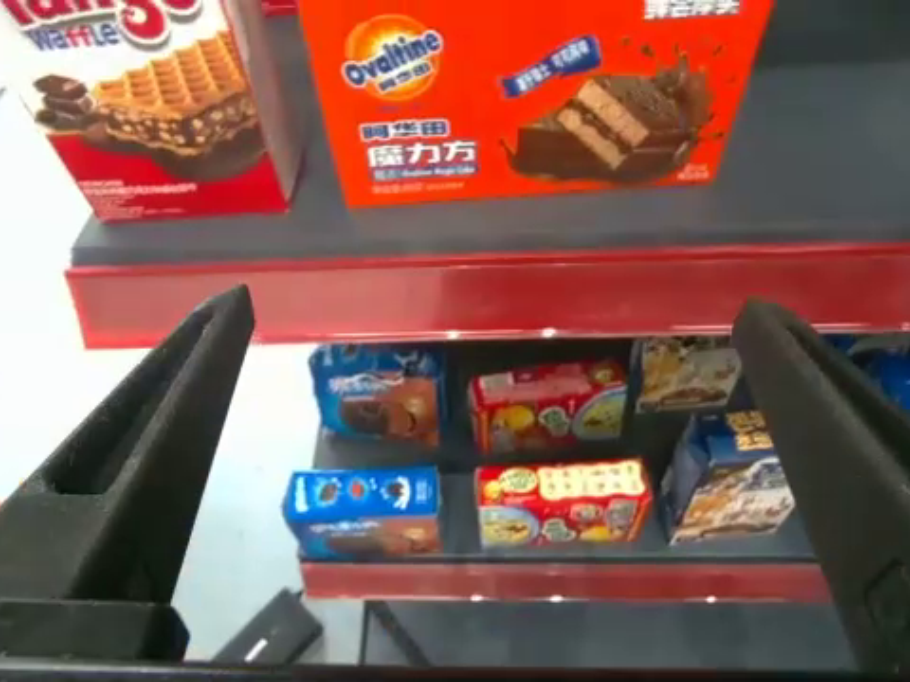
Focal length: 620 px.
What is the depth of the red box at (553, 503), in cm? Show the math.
Real size: about 14.3 cm
Edge pixels: (479, 507), (651, 498)
Size in pixels = sqrt((651 - 479)^2 + (507 - 498)^2) = 172 px
Depth = focal length * real size / size in pixels = 620 * 14.3 / 172 = 51.5 cm
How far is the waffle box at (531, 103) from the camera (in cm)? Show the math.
Real size: about 16.5 cm
Edge pixels: (323, 103), (738, 103)
Size in pixels = 738 - 323 = 415 px
Depth = focal length * real size / size in pixels = 620 * 16.5 / 415 = 24.7 cm
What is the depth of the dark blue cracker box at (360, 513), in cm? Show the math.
Real size: about 13.1 cm
Edge pixels: (285, 515), (438, 512)
Size in pixels = sqrt((438 - 285)^2 + (515 - 512)^2) = 153 px
Depth = focal length * real size / size in pixels = 620 * 13.1 / 153 = 53.1 cm
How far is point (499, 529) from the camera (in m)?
0.54
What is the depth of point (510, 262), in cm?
26.3
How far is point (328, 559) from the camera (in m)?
0.57
